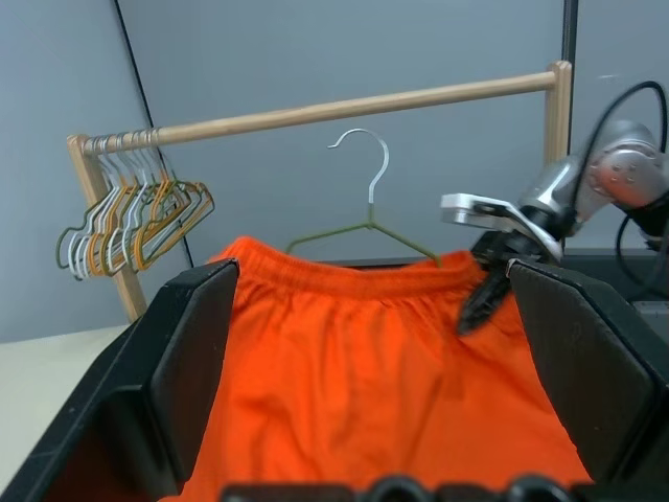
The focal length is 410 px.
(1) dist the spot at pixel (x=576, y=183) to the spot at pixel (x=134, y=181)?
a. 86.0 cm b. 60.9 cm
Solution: b
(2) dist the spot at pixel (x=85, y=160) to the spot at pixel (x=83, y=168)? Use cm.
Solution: 1.3 cm.
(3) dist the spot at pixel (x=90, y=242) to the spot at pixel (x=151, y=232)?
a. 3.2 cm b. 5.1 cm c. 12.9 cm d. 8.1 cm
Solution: d
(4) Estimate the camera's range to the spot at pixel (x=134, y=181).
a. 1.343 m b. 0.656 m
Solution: b
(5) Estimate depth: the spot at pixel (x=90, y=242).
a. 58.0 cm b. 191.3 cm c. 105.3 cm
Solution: a
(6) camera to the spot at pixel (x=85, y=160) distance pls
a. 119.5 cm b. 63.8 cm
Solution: b
